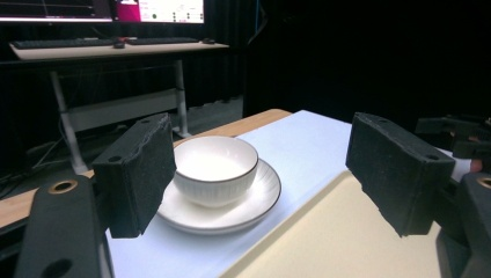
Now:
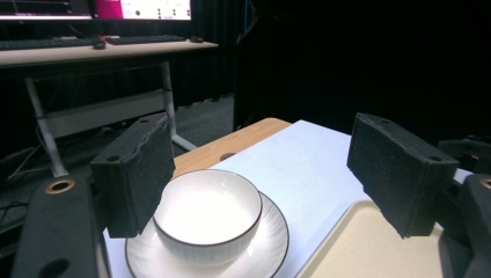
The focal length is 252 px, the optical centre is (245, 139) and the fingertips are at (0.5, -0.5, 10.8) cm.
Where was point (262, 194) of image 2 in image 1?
[261, 159]
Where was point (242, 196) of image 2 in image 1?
[243, 156]
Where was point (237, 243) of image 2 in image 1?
[236, 184]
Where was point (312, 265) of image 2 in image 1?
[298, 213]
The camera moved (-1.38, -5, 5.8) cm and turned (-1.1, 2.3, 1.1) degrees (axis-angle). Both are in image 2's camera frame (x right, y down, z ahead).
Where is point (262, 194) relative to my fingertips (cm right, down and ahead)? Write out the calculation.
Match in image 1: (261, 159)
Lens distortion: small
With the camera's turn undone = (261, 159) rotated by (1.1, -2.3, -1.1) degrees = (251, 154)
Shift in y = 154 - 194 = -40 px
Pixels from centre = 154 - 139 = 15 px
Depth = (focal length · move down - pixels from centre · move ahead) / shift = (252 · (-5) - 15 · 5.8) / (-40) = (-1260 - 87) / (-40) = -1347 / (-40) = 33.7 cm
Right of the camera = (x - centre x) · depth / focal length = (262 - 245) · 33.7 / 252 = 2.3 cm
Down from the camera = (y - centre y) · depth / focal length = (194 - 139) · 33.7 / 252 = 7.4 cm
From the fingertips = (right, down, depth) - fingertips = (2.3, 7.4, 33.7) - (0.5, -0.5, 10.8) = (1.8, 7.9, 22.9) cm
Between the fingers? no
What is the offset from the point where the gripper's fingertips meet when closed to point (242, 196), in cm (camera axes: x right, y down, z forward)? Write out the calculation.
Match in image 1: (243, 156)
Lens distortion: small
With the camera's turn undone = (243, 156) rotated by (1.1, -2.3, -1.1) degrees = (233, 151)
Shift in y = 151 - 196 = -45 px
Pixels from centre = 151 - 139 = 12 px
Depth = (focal length · move down - pixels from centre · move ahead) / shift = (252 · (-5) - 12 · 5.8) / (-45) = (-1260 - 69.6) / (-45) = -1329.6 / (-45) = 29.5 cm
Right of the camera = (x - centre x) · depth / focal length = (242 - 245) · 29.5 / 252 = -0.4 cm
Down from the camera = (y - centre y) · depth / focal length = (196 - 139) · 29.5 / 252 = 6.7 cm
From the fingertips = (right, down, depth) - fingertips = (-0.4, 6.7, 29.5) - (0.5, -0.5, 10.8) = (-0.9, 7.2, 18.7) cm
Between the fingers? no
